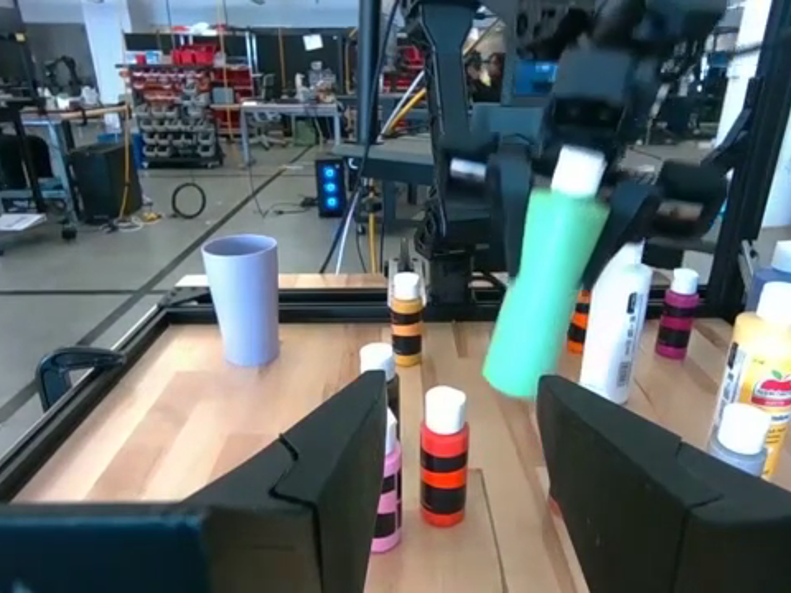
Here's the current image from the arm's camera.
Q: How far is the green paint bottle @ (547, 284) displaced sideways from the gripper fingers, in mm? Use a full sentence.
A: The side-to-side move that centers the gripper on the green paint bottle @ (547, 284) is 71mm right.
Q: What is the remaining forward travel for the fingers to reach the green paint bottle @ (547, 284), in mm? Use a full sentence.
A: Measured along the approach axis, the fingertips are short of the green paint bottle @ (547, 284) by 217mm.
